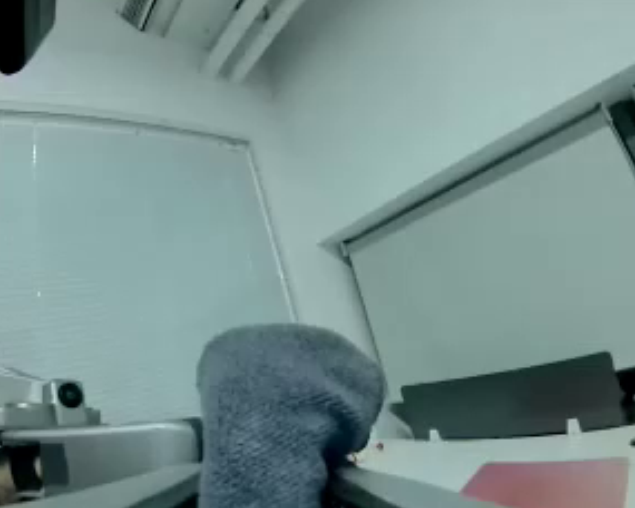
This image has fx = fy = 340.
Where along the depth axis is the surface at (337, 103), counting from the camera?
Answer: 1.530 m
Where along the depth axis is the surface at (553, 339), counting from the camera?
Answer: 1.025 m
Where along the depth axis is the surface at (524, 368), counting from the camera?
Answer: 0.949 m
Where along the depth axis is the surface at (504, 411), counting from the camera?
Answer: 0.984 m
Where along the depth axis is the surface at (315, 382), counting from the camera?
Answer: 0.085 m
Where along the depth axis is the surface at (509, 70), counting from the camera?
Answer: 0.999 m
